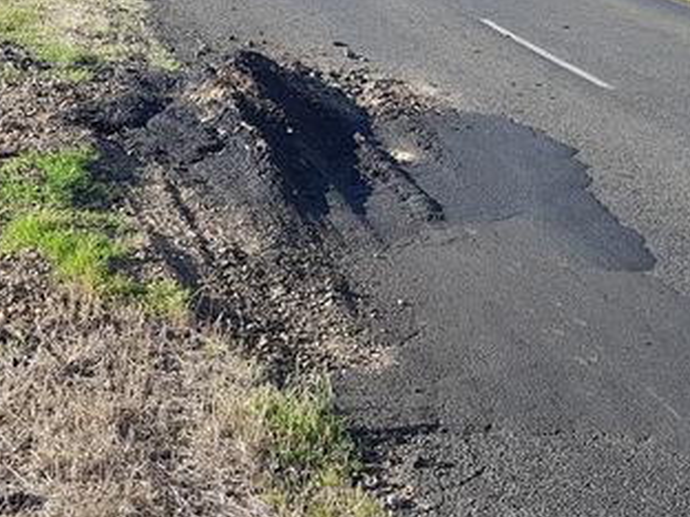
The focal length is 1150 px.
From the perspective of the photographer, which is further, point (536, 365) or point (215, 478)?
point (536, 365)

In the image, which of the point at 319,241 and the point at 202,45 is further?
the point at 202,45

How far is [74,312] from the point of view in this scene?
476 centimetres

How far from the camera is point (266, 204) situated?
244 inches

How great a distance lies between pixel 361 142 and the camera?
7.45m

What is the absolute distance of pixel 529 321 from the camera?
517 cm

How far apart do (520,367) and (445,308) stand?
627mm

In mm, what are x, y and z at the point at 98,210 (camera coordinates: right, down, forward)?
(-1258, -245, 5968)

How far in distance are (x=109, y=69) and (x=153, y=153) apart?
2.10m

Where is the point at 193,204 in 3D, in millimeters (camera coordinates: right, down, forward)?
(-811, -292, 6237)

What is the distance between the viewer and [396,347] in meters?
4.87

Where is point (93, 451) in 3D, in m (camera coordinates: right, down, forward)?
(-0.80, 0.62, 3.76)

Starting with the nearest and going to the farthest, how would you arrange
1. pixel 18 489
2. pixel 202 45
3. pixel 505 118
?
pixel 18 489 → pixel 505 118 → pixel 202 45

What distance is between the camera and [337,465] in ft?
12.9

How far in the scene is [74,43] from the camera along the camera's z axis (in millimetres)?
9599

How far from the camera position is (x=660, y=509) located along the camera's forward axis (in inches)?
150

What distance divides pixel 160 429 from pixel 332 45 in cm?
662

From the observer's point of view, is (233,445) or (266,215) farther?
(266,215)

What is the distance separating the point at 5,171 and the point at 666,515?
13.5 ft

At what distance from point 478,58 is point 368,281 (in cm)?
500

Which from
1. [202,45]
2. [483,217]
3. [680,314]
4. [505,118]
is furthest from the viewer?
[202,45]

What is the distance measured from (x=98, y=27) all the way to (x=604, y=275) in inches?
241

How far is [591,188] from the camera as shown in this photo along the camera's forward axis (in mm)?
6865
